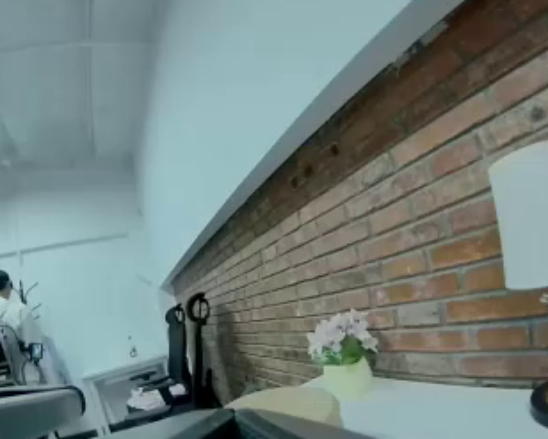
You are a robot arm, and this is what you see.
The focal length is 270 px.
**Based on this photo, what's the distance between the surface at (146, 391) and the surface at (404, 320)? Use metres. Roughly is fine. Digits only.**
1.9

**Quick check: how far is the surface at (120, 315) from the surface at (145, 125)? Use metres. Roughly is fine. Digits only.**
1.9

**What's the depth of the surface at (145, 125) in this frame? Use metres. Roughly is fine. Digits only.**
2.3

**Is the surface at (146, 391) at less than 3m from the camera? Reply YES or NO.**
YES.

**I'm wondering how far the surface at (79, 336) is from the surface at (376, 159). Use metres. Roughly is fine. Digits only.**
2.9

